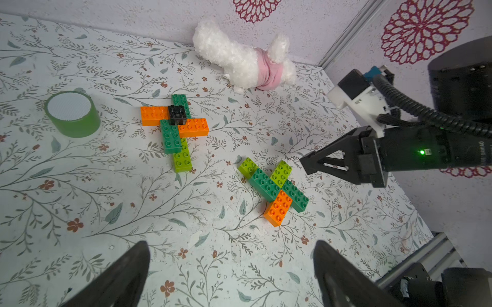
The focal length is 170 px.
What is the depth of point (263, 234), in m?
0.34
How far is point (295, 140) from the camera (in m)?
0.51
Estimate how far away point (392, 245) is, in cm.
45.3
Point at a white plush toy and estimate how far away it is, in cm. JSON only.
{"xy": [245, 66], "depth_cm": 44.9}
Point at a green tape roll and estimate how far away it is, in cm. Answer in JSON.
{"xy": [72, 114], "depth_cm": 26.8}
